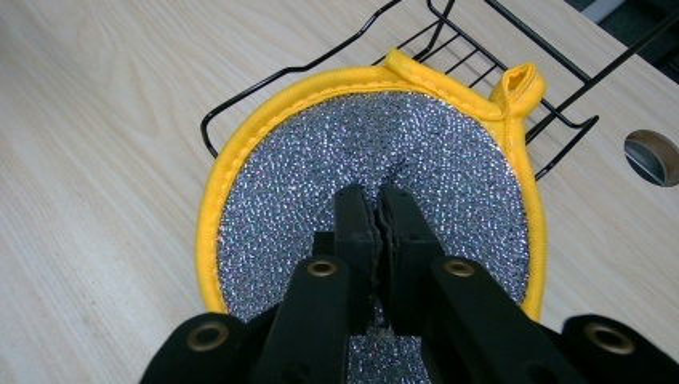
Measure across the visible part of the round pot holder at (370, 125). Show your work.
True size ≈ 11.8 cm
Edge pixels: (207, 184), (535, 184)
Size in the image = 535 − 207 = 328 px
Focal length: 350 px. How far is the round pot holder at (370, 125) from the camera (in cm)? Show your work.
Depth = focal length × true size ÷ size in the image = 350 × 11.8 ÷ 328 = 12.6 cm
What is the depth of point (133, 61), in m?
0.254
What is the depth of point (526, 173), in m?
0.126
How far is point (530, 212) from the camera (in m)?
0.124
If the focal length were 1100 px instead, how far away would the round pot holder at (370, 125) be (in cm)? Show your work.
Depth = focal length × true size ÷ size in the image = 1100 × 11.8 ÷ 328 = 39.6 cm
